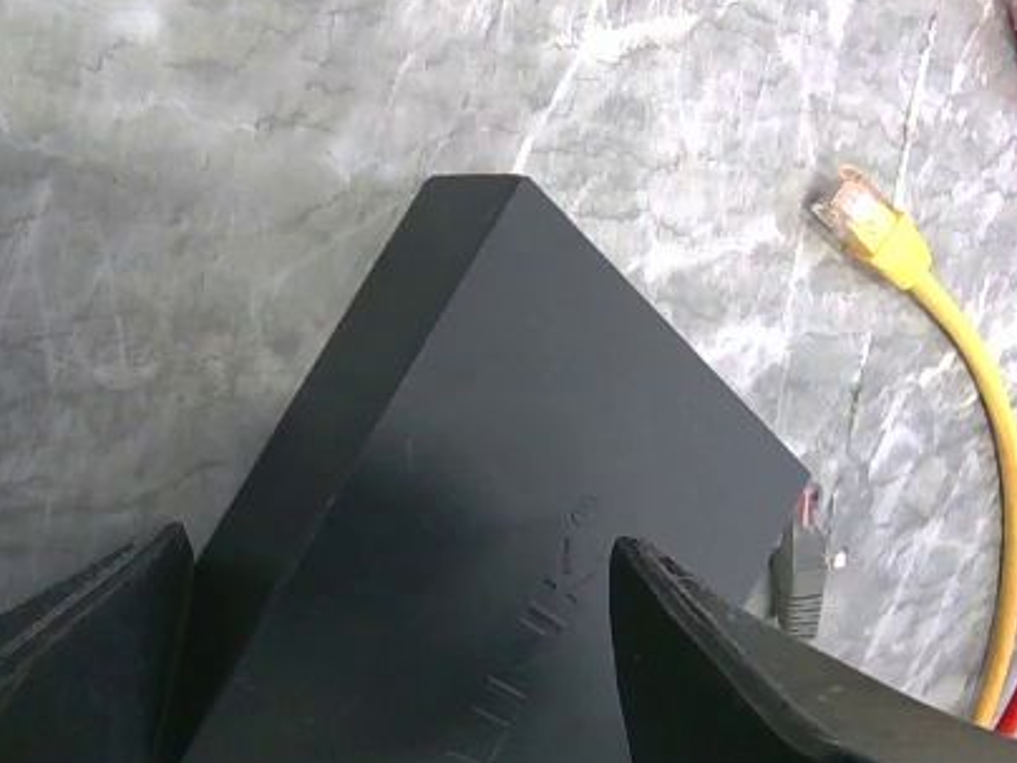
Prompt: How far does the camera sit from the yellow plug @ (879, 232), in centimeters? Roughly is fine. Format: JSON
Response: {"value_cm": 23}

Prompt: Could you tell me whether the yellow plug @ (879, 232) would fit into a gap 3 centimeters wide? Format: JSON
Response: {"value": true}

